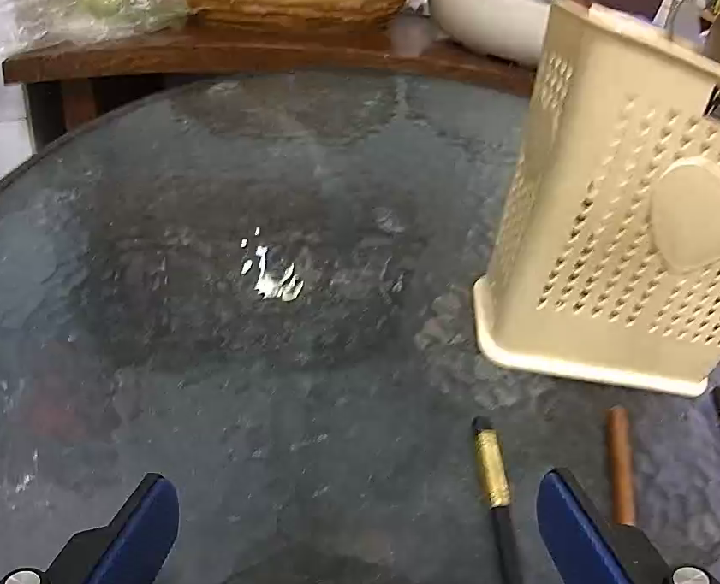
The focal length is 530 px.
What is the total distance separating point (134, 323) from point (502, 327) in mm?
167

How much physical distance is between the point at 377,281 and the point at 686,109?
172mm

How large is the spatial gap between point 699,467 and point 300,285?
21.7cm

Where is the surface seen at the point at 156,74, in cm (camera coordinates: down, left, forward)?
(-31.5, 28.9, 66.8)

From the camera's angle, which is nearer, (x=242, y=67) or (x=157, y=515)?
(x=157, y=515)

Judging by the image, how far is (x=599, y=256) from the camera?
7.52 inches

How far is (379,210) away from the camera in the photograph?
1.074ft

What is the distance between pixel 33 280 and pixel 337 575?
21.1cm

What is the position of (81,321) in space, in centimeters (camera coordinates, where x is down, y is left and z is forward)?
(1.2, 13.1, 22.3)

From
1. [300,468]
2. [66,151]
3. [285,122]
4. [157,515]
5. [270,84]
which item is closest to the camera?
[157,515]

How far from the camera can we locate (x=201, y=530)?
158 millimetres

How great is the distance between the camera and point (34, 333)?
0.696ft

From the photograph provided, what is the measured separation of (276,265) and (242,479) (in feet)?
0.410

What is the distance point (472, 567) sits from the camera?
16.0cm

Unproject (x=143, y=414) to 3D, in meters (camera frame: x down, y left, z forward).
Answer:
(0.047, 0.085, 0.190)

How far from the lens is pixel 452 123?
47.3 cm

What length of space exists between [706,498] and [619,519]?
0.059 metres

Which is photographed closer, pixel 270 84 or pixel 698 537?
pixel 698 537

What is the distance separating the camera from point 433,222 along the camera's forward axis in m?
0.326

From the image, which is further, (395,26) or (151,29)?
(395,26)

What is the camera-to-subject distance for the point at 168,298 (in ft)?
0.793

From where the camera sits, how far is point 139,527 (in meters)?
0.087

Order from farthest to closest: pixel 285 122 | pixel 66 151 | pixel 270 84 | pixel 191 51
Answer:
pixel 191 51, pixel 270 84, pixel 285 122, pixel 66 151
